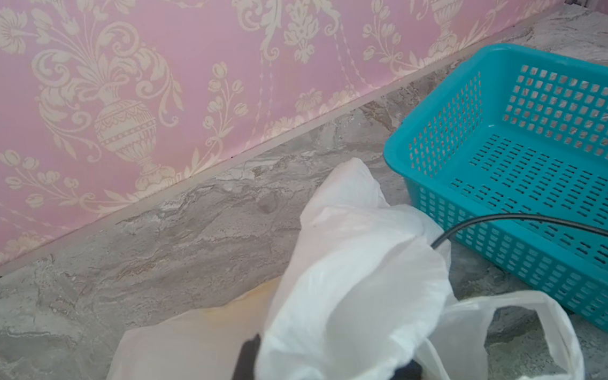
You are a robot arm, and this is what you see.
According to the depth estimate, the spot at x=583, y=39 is 26.4 inches from the camera.
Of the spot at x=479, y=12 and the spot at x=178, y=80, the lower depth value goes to the spot at x=178, y=80.
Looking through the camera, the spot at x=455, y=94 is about 19.1 inches away.
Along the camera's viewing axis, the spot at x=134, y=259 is 19.1 inches out.
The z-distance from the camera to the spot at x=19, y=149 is 16.9 inches.
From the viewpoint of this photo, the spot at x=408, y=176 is 15.6 inches away.
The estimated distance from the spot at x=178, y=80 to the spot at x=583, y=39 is 27.5 inches.
